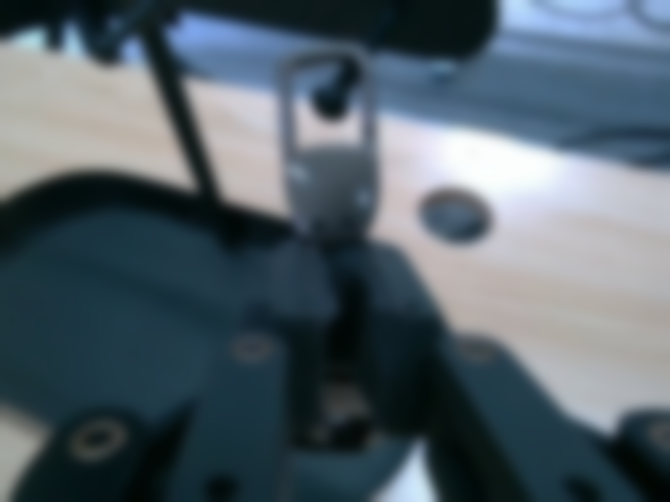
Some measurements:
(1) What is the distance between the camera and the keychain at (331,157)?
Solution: Close to 11.3 centimeters.
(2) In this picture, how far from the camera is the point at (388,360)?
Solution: The depth is 8.1 centimeters.
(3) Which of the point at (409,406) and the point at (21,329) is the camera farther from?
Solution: The point at (21,329) sits farther back.
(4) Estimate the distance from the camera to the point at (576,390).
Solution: I'd say 25.2 centimeters.
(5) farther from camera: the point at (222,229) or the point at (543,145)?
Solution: It would be the point at (543,145).
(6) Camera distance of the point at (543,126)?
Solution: Close to 133.6 centimeters.
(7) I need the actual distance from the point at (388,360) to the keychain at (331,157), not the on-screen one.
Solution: The distance is about 5.4 centimeters.
